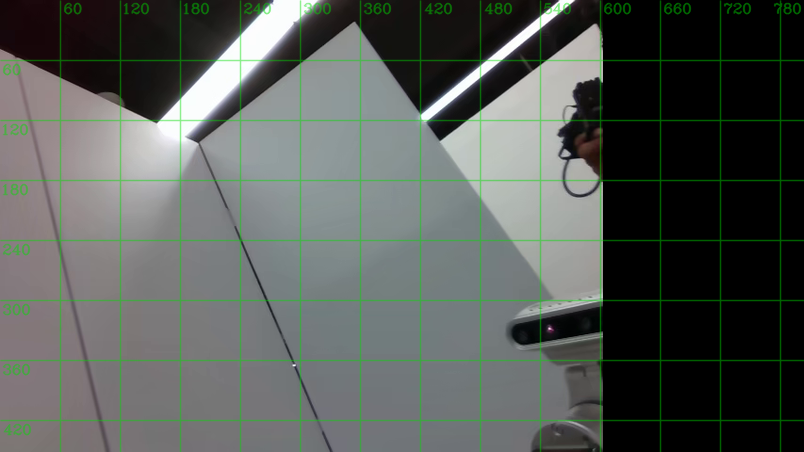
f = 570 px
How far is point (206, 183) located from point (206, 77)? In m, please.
Somewhere around 2.43 metres.
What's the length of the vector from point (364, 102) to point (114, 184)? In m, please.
My estimate is 0.48 metres.
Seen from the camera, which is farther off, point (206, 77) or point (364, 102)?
Point (206, 77) sits farther back.
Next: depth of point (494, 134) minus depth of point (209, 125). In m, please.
Close to -1.01 metres.
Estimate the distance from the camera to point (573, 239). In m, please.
It's roughly 2.53 metres from the lens.
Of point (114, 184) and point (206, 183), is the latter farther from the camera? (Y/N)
Y.
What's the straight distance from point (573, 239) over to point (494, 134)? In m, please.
That's roughly 0.85 metres.
